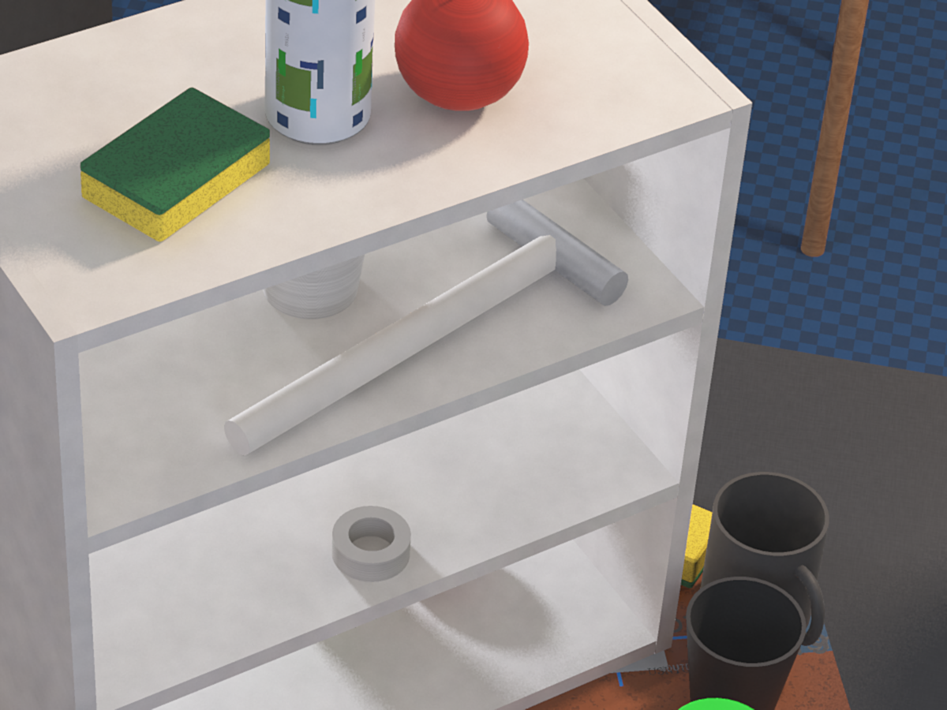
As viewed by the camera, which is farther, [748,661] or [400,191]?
[748,661]

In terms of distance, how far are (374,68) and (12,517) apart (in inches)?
14.50

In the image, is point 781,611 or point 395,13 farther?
point 781,611

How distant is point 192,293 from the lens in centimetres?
172.6

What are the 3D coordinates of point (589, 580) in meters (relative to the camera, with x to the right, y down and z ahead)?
(0.088, 0.172, 2.266)

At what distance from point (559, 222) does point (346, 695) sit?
15.41 inches

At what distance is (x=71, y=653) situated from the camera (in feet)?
6.143

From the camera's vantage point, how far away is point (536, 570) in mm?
2270

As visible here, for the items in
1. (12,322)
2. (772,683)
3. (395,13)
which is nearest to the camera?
(12,322)

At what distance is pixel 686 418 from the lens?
2.068 m

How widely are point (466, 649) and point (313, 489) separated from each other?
0.673ft

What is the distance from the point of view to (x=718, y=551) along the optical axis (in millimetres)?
2203

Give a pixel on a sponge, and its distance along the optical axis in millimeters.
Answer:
(175, 163), 1768 millimeters

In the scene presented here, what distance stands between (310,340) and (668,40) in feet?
1.000

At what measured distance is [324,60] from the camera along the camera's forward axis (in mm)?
1782

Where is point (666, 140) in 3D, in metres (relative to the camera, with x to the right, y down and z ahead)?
(0.121, -0.135, 1.864)

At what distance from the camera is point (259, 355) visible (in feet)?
6.354

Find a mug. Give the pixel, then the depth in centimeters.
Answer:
(774, 528), 227.1 centimeters

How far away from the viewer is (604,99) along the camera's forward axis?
6.170 feet
